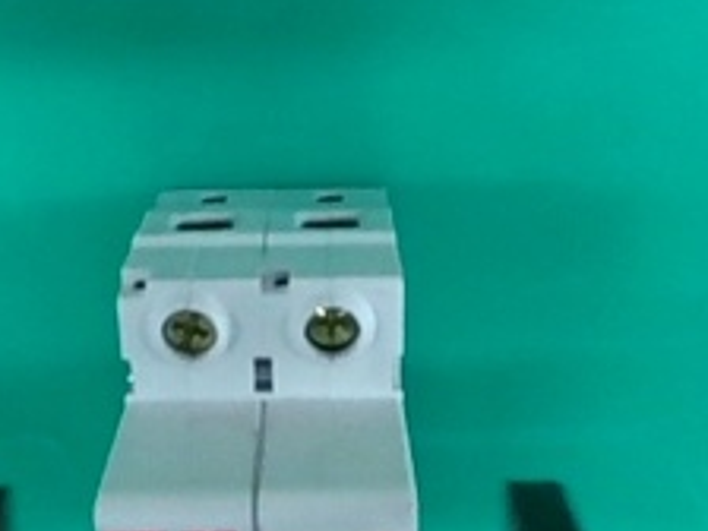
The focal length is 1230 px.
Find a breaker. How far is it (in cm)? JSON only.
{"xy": [254, 497], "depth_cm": 13.6}
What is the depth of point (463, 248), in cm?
19.4
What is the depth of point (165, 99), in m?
0.188
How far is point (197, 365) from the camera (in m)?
0.153
